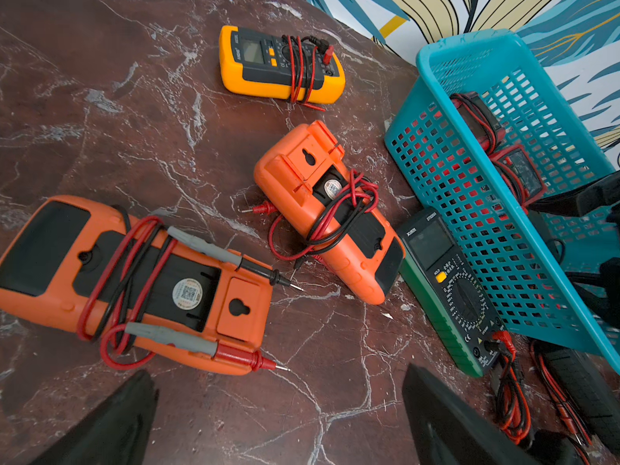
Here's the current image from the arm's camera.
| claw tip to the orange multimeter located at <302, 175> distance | 16 centimeters. |
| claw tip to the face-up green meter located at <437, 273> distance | 26 centimeters. |
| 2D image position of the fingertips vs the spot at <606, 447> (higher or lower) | Higher. |
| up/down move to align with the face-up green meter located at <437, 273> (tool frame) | Down by 8 centimeters. |
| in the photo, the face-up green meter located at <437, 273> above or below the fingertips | Above. |
